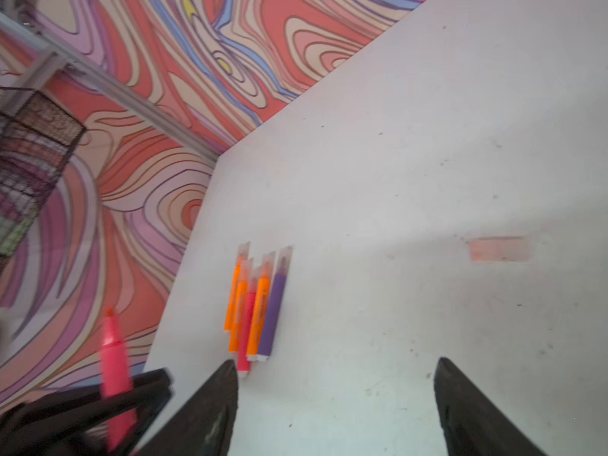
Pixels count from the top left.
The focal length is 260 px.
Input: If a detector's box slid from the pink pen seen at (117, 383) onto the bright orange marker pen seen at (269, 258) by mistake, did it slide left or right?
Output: Right.
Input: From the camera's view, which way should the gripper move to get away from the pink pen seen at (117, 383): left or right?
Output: Right.
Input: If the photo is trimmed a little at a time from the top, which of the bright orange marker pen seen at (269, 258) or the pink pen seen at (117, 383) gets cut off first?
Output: The bright orange marker pen.
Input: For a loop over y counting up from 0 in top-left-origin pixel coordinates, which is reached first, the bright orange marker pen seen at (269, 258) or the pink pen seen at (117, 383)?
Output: The bright orange marker pen.
